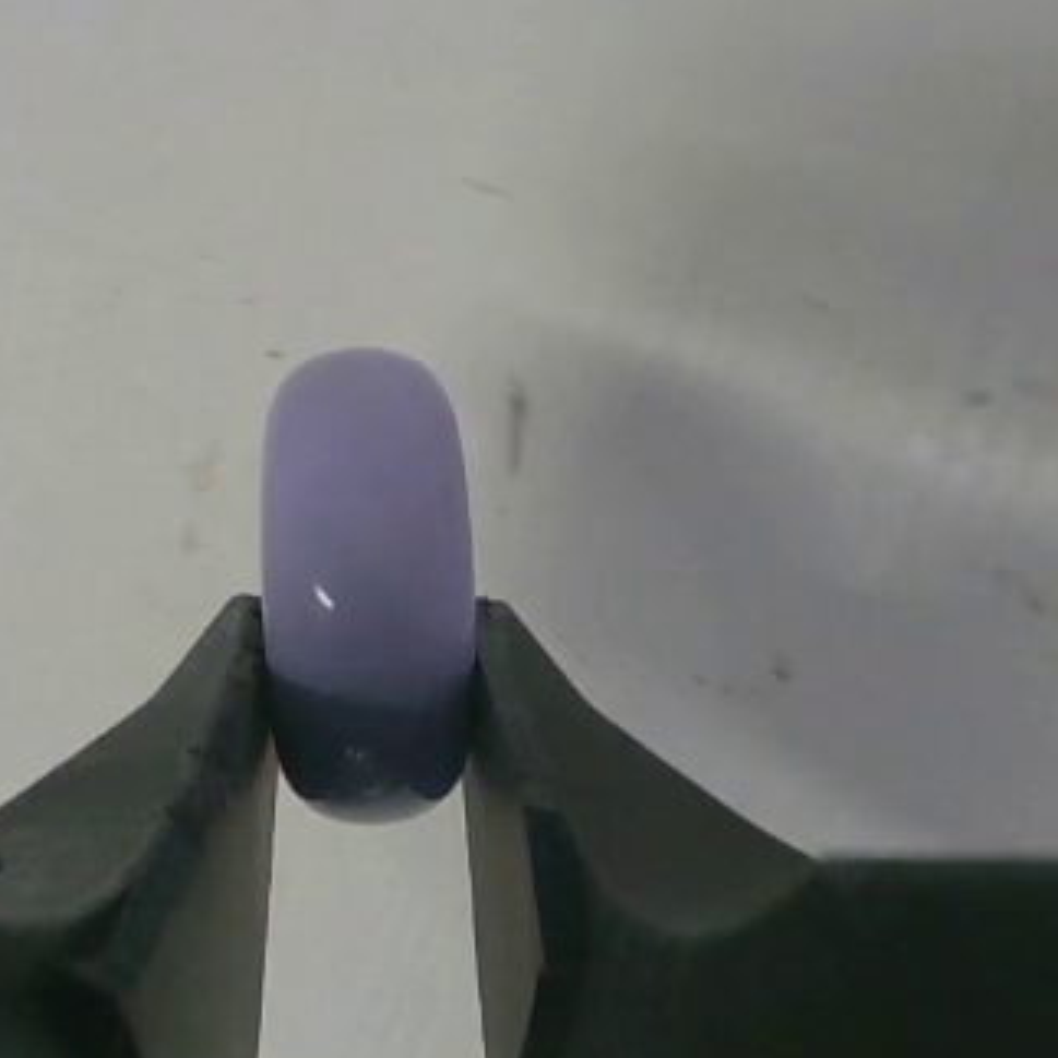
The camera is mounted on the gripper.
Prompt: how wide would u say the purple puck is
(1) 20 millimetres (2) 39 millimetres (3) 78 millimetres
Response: 1

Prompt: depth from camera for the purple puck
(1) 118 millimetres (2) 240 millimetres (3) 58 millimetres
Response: 1

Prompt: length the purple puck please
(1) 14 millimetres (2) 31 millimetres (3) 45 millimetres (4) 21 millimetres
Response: 3

